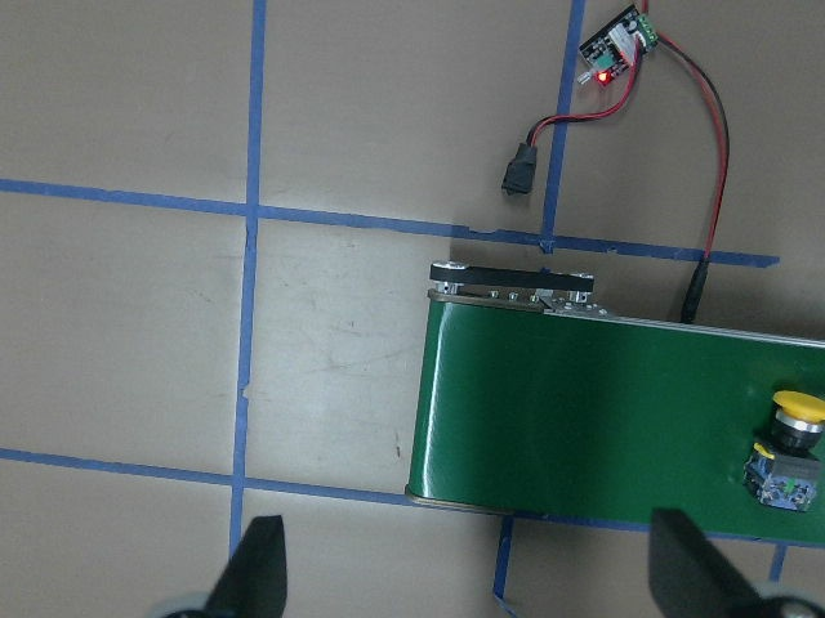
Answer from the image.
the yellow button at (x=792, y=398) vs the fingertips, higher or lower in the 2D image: Higher
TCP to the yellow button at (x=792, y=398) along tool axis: 26 centimetres
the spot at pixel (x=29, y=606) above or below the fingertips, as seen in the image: Below
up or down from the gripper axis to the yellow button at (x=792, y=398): Down
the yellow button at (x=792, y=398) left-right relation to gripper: Right
